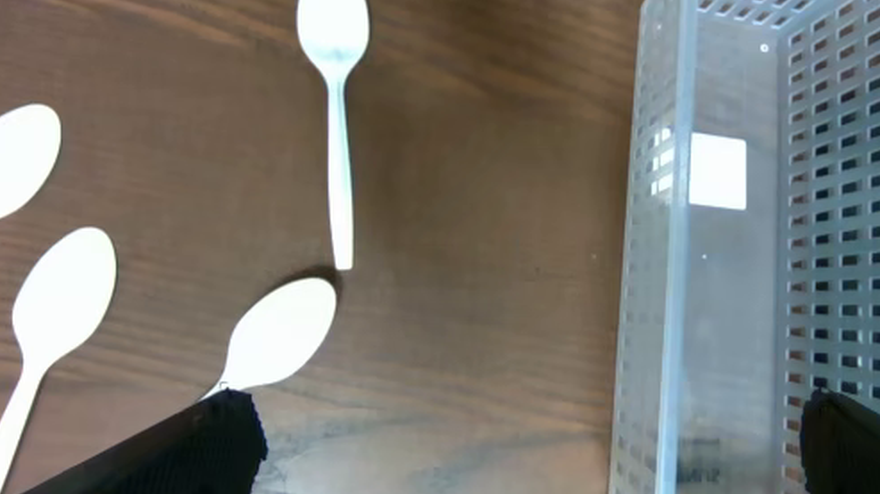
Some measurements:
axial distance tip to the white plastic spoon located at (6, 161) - 19.1 cm
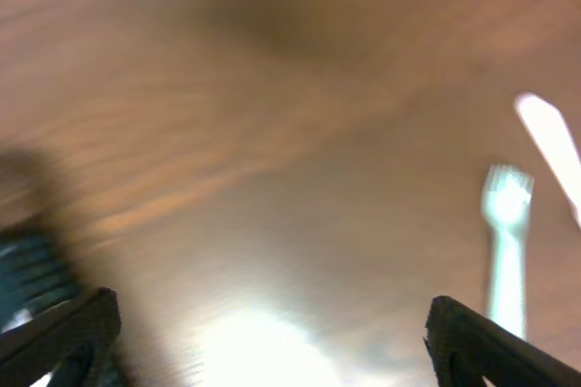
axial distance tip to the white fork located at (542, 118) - 23.4 cm
